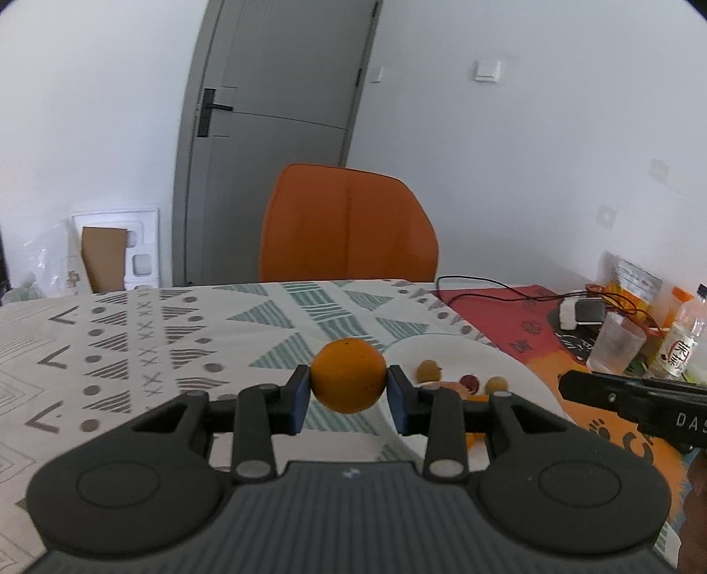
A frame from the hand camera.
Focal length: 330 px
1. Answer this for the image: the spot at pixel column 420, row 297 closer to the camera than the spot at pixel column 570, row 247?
Yep.
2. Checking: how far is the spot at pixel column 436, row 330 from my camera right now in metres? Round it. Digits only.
0.45
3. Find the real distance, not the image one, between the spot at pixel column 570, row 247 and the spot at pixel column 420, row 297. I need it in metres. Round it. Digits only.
0.55
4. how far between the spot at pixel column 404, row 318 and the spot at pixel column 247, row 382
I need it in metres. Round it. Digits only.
0.25
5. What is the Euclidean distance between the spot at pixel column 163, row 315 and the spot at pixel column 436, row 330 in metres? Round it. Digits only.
0.36
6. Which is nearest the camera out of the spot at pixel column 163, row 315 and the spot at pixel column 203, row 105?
spot at pixel column 163, row 315
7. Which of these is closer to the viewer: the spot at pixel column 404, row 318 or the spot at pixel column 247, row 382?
spot at pixel column 247, row 382
